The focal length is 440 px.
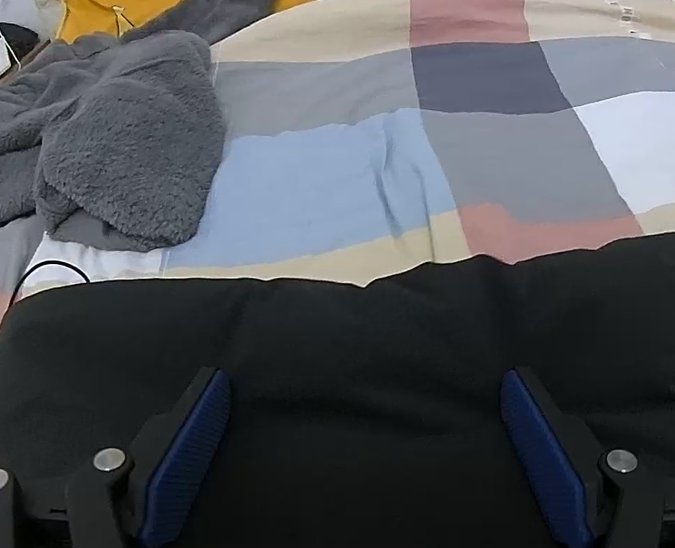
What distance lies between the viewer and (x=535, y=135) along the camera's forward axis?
1.272 feet

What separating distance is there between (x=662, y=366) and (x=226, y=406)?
0.13 m

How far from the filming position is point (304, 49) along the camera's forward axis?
50.2 centimetres

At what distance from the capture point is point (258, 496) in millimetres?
97

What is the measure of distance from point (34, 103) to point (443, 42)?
567mm

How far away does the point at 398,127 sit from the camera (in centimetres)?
39.9

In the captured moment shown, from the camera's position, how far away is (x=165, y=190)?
34.8 centimetres

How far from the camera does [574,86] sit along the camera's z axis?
0.43 metres

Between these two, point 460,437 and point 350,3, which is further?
point 350,3

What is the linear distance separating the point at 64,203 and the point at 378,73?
373 millimetres

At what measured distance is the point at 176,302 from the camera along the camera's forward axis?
5.49 inches

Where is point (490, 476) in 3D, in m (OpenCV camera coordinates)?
(0.037, 0.051, 0.096)

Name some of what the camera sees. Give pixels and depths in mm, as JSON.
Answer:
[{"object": "checked duvet", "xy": [511, 110], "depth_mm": 418}, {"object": "black padded coat", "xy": [411, 328], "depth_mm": 122}]

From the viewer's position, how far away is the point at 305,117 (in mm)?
435

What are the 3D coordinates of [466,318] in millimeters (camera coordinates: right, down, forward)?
(37, 13, 123)

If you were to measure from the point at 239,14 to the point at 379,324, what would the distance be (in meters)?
0.65

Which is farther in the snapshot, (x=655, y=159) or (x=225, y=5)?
(x=225, y=5)

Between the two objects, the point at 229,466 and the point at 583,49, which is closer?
the point at 229,466
